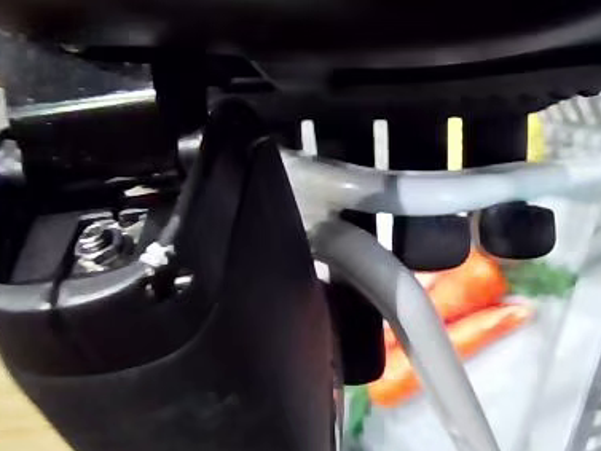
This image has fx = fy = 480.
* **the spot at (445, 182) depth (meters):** 0.098
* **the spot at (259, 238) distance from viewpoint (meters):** 0.064
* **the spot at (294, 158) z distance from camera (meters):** 0.091
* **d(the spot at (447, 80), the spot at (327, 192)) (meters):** 0.032
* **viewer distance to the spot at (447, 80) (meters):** 0.072
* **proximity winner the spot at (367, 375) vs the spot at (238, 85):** spot at (238, 85)
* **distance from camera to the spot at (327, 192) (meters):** 0.094
